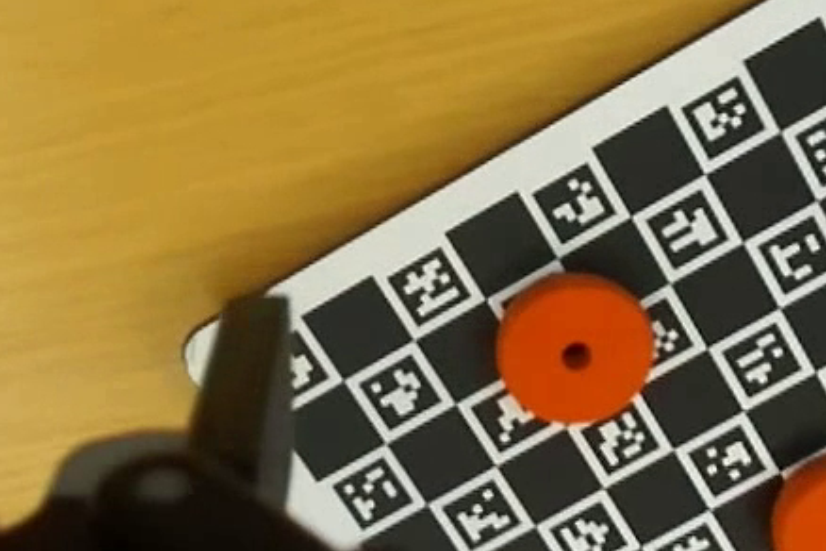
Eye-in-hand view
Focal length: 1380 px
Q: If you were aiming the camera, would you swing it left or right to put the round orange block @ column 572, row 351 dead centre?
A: Right.
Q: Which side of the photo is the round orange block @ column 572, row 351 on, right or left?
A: Right.
